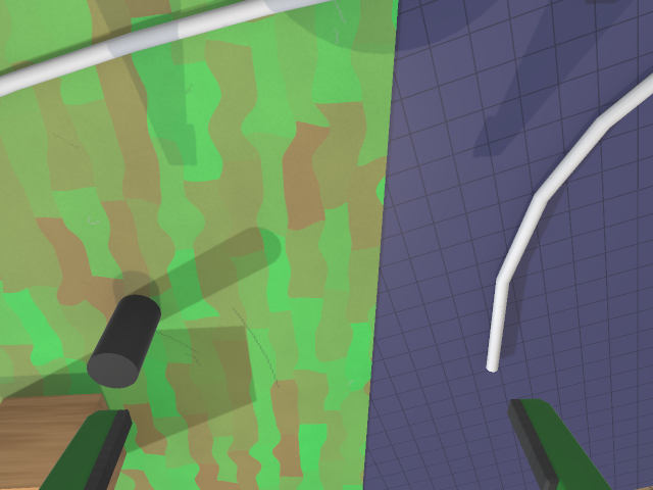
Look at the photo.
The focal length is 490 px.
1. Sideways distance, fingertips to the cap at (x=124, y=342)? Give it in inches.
2.4 in to the left
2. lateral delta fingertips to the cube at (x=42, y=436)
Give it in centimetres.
10.3 cm to the left
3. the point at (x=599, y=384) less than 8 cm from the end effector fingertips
No
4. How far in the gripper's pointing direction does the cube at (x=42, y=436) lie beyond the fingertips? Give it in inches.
2.1 in
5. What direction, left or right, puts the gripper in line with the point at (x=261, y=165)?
Left
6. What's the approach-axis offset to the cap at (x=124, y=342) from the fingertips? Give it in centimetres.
4.8 cm
